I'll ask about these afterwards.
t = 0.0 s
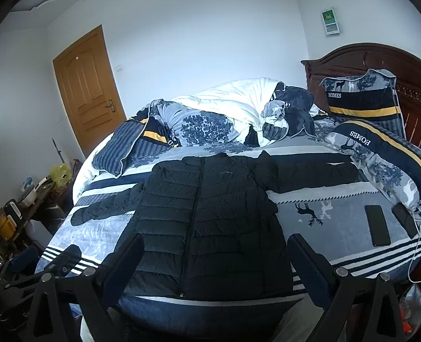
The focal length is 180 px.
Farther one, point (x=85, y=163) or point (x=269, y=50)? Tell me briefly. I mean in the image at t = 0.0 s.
Point (x=269, y=50) is the farther one.

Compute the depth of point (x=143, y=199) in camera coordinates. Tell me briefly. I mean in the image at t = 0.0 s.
The depth is 65.1 cm.

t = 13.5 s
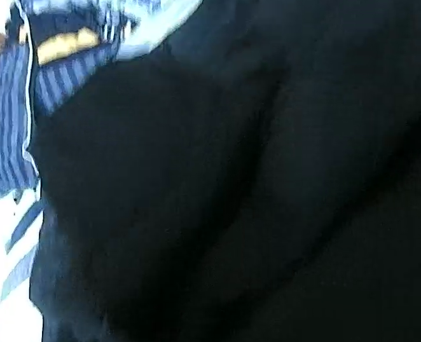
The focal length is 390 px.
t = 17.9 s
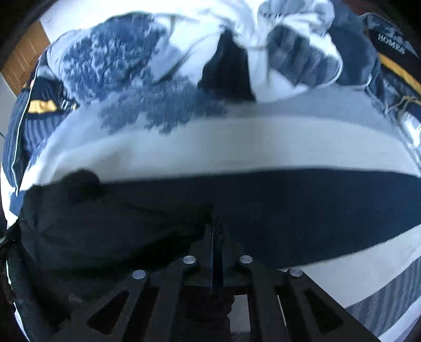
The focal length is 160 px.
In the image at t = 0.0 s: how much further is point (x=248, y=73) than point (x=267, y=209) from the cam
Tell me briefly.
Looks like 134.3 cm.

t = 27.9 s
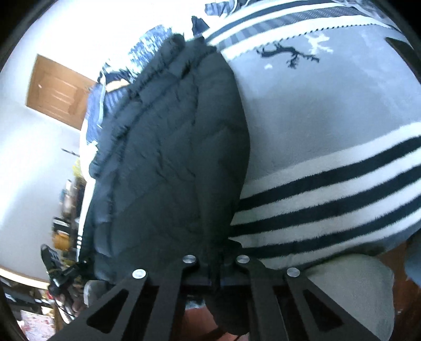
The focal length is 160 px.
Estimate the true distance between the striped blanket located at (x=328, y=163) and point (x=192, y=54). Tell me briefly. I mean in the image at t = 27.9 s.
Just about 32.2 cm.

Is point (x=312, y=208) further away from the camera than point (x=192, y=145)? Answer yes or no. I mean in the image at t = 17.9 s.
no

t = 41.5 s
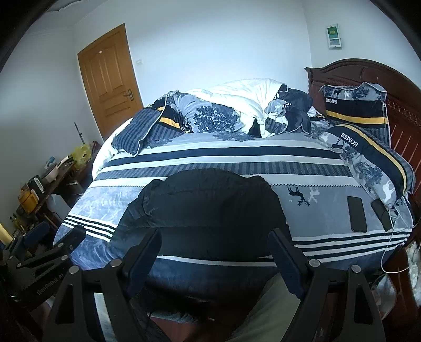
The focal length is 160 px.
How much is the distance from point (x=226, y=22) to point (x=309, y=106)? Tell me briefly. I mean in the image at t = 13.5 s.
Best guess: 21.1 cm.

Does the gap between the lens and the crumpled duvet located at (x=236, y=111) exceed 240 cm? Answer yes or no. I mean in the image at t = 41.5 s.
no

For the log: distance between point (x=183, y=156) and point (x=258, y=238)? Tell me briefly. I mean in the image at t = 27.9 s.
The distance is about 13.4 cm.

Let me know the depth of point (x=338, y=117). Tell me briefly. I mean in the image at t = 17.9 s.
18.5 cm from the camera.

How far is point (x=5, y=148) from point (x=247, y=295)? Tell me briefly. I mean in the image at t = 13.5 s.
90.4 cm

